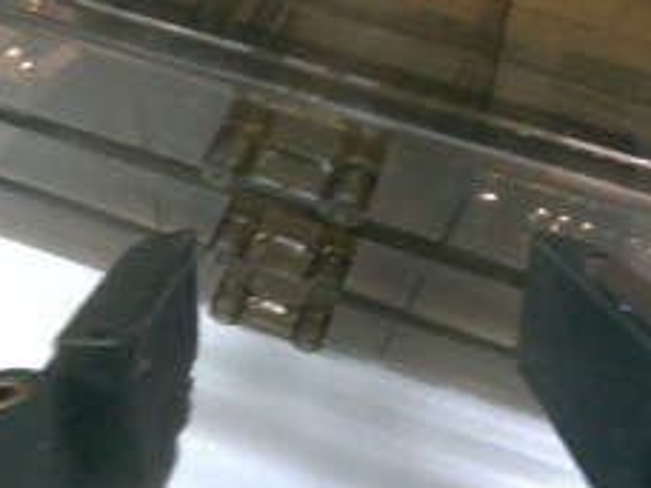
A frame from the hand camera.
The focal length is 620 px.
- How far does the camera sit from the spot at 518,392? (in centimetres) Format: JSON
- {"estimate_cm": 18.9}
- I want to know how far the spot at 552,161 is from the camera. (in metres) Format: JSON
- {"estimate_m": 0.115}
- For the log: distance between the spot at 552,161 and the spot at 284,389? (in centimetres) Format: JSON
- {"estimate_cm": 11.3}
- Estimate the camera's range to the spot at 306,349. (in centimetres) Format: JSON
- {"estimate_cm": 18.3}
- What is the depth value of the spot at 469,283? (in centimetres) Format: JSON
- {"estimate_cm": 15.1}
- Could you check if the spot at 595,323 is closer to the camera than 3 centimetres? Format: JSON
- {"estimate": false}
